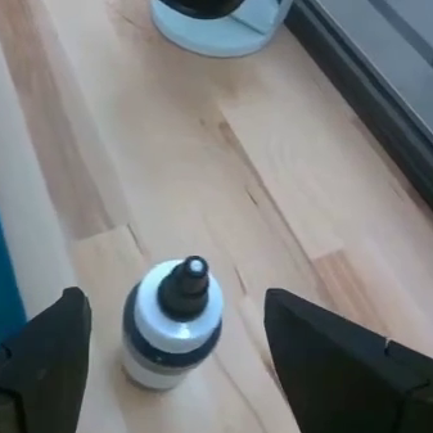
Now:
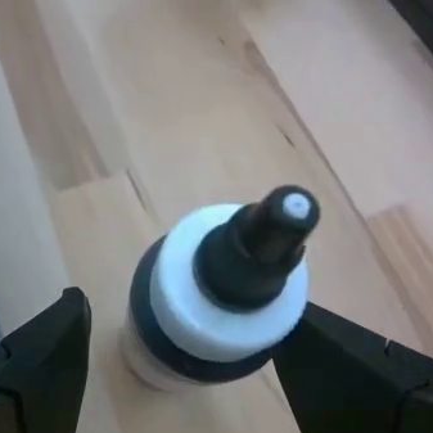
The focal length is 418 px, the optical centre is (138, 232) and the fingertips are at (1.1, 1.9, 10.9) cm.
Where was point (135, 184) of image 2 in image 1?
[134, 234]
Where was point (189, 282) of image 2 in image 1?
[154, 306]
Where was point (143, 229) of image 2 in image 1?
[139, 268]
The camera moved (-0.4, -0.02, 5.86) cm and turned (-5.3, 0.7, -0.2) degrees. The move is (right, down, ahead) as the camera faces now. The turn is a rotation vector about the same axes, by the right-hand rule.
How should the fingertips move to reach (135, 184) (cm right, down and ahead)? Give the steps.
Same point in image 1: (134, 234)
Lens distortion: small
Corrected for the turn = (134, 234) rotated by (5.3, -0.7, 0.2) degrees = (129, 195)
Shift in y = 195 - 184 = 11 px
Pixels from centre = 195 - 232 = -37 px
Depth = (focal length × move down - pixels from centre × move ahead) / shift = (418 × (-0.02) - (-37) × 5.86) / 11 = (-8.36 - (-216.82)) / 11 = 208.46 / 11 = 19.0 cm
Right of the camera = (x - centre x) × depth / focal length = (135 - 138) × 19.0 / 418 = -0.1 cm
Down from the camera = (y - centre y) × depth / focal length = (184 - 232) × 19.0 / 418 = -2.2 cm
Offset = (right, down, depth) - fingertips = (-0.1, -2.2, 19.0) - (1.1, 1.9, 10.9) = (-1.2, -4.1, 8.1) cm
If I closed now, would that point be between the fingertips? no
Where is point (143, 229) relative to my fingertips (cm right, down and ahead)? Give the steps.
Same point in image 1: (139, 268)
Lens distortion: small
Corrected for the turn = (139, 268) rotated by (5.3, -0.7, 0.2) degrees = (134, 229)
Shift in x = 134 - 143 = -9 px, too small to triangulate
Depth ≈ 17.7 cm
Right of the camera = (x - centre x) × depth / focal length = (143 - 138) × 17.7 / 418 = 0.2 cm
Down from the camera = (y - centre y) × depth / focal length = (229 - 232) × 17.7 / 418 = -0.1 cm
Offset = (right, down, depth) - fingertips = (0.2, -0.1, 17.7) - (1.1, 1.9, 10.9) = (-0.9, -2.0, 6.8) cm
If I closed now, would that point be between the fingertips? no
